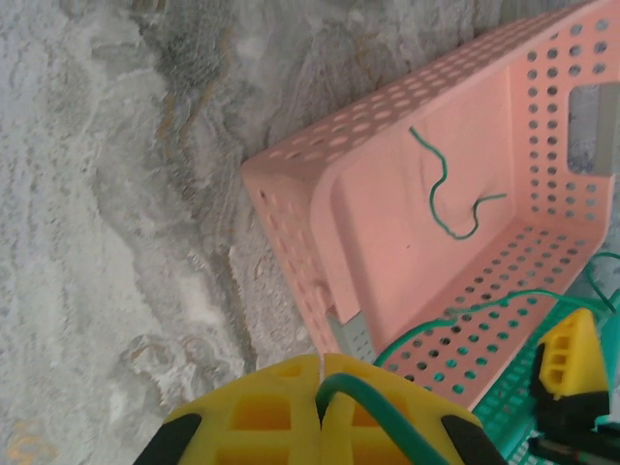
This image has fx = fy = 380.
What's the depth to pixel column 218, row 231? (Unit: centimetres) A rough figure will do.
20 centimetres
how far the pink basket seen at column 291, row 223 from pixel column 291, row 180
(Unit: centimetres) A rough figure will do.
3 centimetres
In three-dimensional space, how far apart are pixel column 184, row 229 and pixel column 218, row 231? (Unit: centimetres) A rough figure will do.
2 centimetres
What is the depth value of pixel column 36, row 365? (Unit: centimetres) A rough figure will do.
17 centimetres
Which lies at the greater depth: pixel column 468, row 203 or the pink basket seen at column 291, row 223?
pixel column 468, row 203
